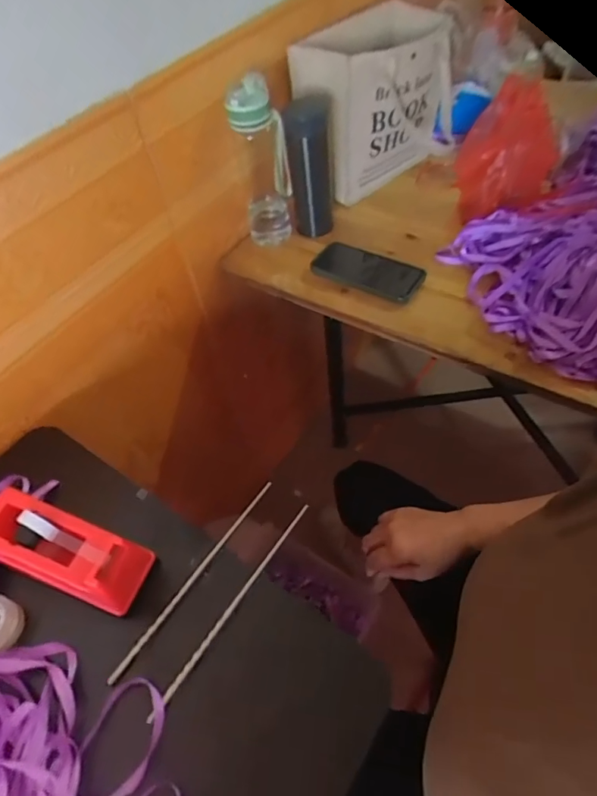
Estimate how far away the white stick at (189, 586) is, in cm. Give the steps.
Endpoints: (270, 483), (108, 685)
Physical size ≈ 24.6 cm
Size in the image = sqrt((270 - 108)^2 + (685 - 483)^2) = 259 px
Focal length ≈ 480 px
Depth = focal length * physical size / size in the image = 480 * 24.6 / 259 = 45.6 cm
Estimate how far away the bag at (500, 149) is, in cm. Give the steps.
Endpoints: (513, 74), (512, 209)
Physical size ≈ 20.4 cm
Size in the image = sqrt((513 - 512)^2 + (209 - 74)^2) = 135 px
Depth = focal length * physical size / size in the image = 480 * 20.4 / 135 = 72.5 cm
